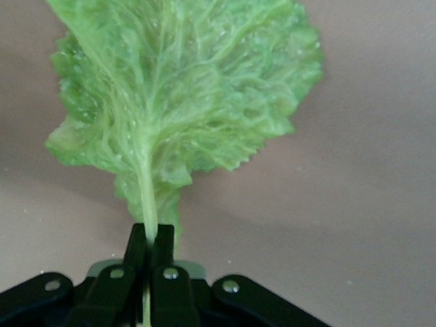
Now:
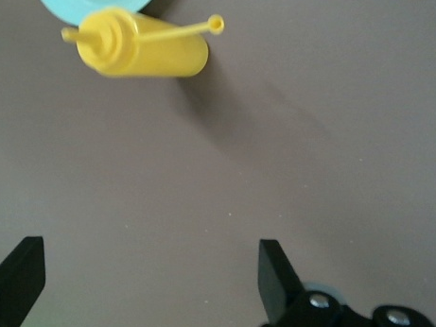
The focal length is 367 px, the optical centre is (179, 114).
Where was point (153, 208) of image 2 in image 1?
out of view
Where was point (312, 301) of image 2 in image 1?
on the gripper
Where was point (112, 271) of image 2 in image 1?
out of view
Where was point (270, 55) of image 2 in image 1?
out of view
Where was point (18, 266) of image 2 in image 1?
on the gripper
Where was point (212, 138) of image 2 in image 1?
out of view
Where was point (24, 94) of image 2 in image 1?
out of view
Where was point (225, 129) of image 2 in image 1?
out of view
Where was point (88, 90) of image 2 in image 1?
out of view
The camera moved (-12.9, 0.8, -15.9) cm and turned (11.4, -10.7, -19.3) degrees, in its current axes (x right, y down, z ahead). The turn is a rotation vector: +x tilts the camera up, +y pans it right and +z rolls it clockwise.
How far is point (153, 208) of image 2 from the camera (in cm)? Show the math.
In image 1: out of view, so can't triangulate
Depth by eye ≈ 40.7 cm
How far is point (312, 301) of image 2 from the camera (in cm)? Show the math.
In image 1: it moves with the camera, so can't triangulate
Depth by eye ≈ 10.3 cm
